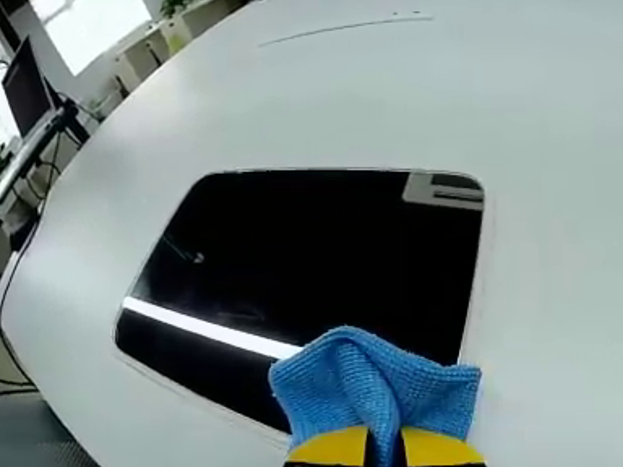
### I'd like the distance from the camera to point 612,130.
It's about 170 mm away.

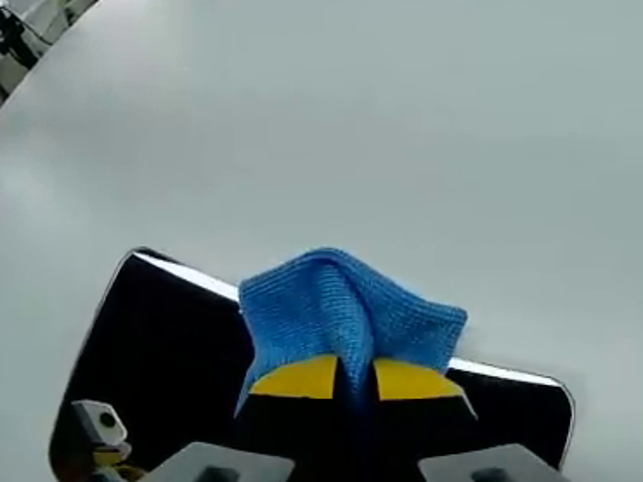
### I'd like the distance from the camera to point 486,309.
It's about 135 mm away.

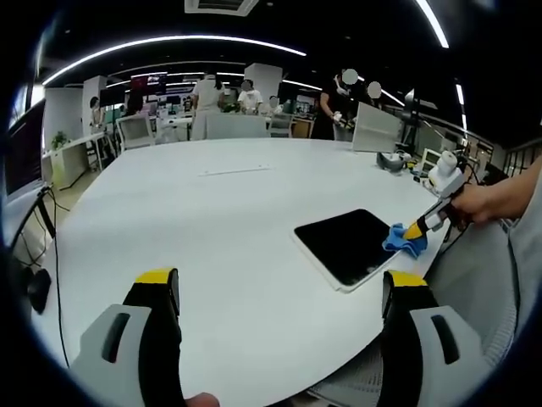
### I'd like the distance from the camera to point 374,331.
It's about 168 mm away.

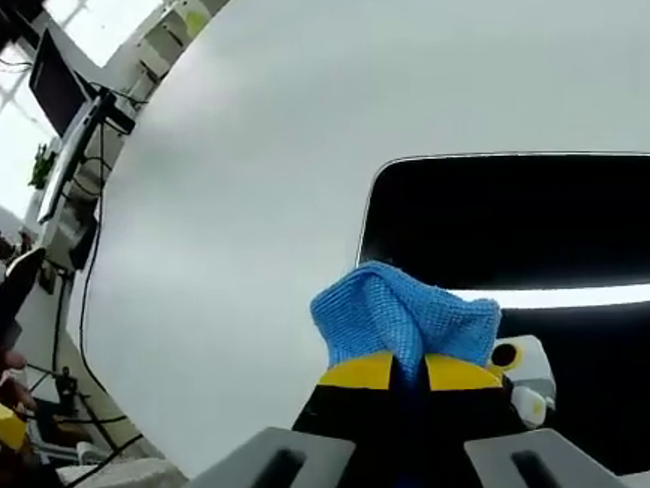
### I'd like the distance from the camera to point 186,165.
It's about 322 mm away.

